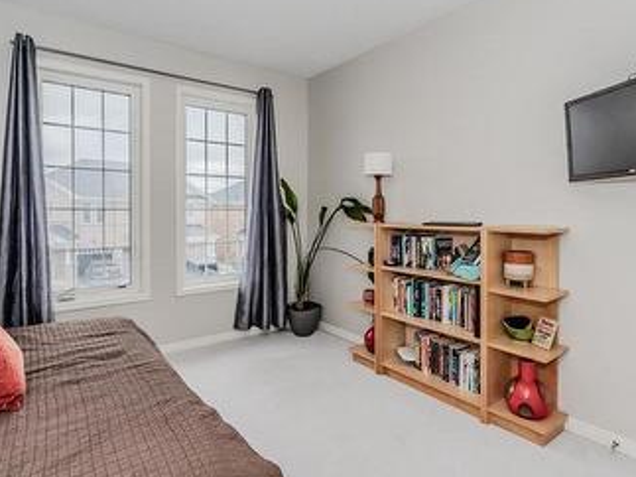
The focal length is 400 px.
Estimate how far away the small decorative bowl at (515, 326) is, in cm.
218.3
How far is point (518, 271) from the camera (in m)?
2.143
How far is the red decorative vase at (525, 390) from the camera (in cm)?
208.0
